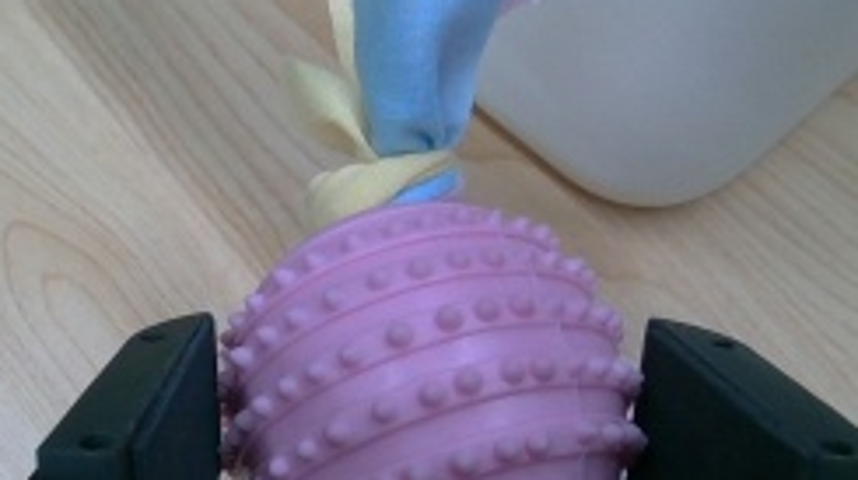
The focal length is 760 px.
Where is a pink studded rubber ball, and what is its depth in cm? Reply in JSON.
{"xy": [432, 439], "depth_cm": 8.1}
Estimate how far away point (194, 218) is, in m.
0.219
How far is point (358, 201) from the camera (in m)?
0.112
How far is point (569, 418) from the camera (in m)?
0.085
